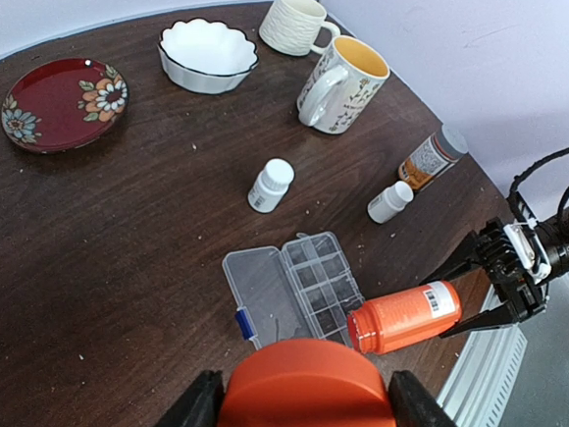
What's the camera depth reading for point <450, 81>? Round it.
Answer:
25 inches
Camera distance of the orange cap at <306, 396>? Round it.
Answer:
3 inches
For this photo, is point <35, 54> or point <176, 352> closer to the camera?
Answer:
Point <176, 352>
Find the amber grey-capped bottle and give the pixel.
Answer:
<433, 157>
